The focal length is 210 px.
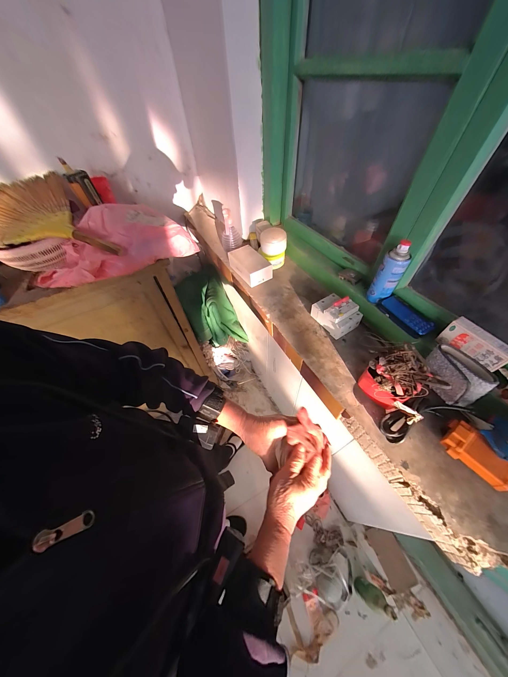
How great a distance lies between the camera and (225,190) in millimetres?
1141

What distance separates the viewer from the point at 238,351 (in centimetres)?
138.4

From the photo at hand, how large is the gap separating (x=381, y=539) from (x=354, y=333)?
99.5 centimetres

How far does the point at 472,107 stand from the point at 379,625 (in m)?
1.55

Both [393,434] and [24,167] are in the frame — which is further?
[24,167]

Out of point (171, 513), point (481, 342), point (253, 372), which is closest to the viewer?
point (171, 513)

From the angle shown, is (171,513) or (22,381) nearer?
(22,381)

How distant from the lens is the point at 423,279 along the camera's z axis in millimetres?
1050

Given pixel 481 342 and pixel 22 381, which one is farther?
pixel 481 342

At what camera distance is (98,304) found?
2.371 feet

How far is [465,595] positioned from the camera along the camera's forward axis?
77.2cm

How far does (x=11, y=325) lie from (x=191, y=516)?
0.924ft

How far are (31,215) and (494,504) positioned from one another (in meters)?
1.26

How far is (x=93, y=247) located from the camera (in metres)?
0.59

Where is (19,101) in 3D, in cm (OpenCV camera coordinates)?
(-81.2, -82.3, 74.2)

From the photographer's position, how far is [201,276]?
1226 millimetres

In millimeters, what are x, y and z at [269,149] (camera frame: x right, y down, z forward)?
(49, -615, 695)

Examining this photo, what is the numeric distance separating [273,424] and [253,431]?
0.123 ft

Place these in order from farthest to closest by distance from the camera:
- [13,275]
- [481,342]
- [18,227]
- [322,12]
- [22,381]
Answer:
[13,275] > [18,227] > [322,12] > [481,342] > [22,381]

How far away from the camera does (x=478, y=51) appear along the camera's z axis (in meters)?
0.28

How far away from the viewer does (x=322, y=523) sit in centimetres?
99.8

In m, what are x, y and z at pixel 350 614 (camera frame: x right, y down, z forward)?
(0.387, 1.104, 0.854)

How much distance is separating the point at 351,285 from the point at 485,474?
0.47 metres
